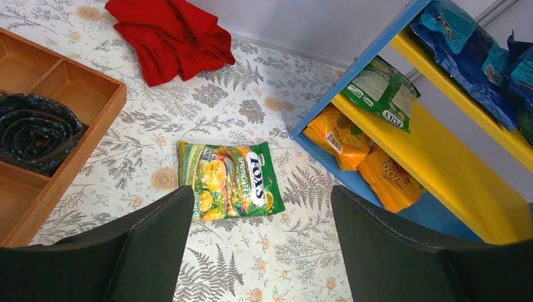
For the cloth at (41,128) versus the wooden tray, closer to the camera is the cloth.
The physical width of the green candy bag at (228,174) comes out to 0.164 meters.
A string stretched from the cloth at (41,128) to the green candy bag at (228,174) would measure 0.253 meters.
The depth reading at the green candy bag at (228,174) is 0.437 meters.
